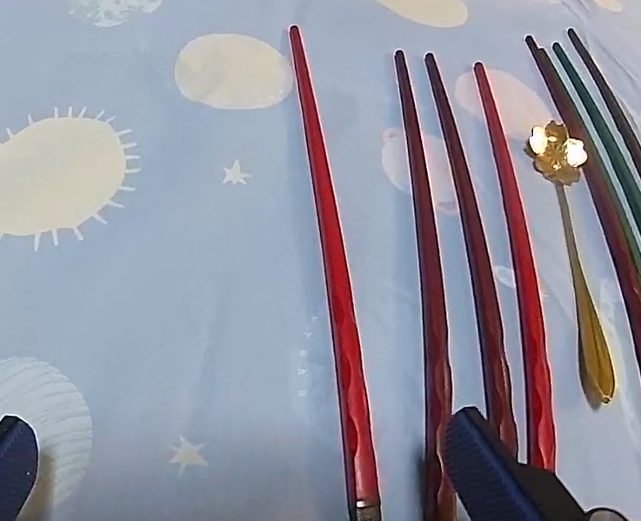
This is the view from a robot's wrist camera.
[INFO] point (220, 326) camera range: 14.8 centimeters
[INFO] point (364, 264) depth value: 16.7 centimeters
[INFO] which farther point (188, 280) or point (479, 82): point (479, 82)
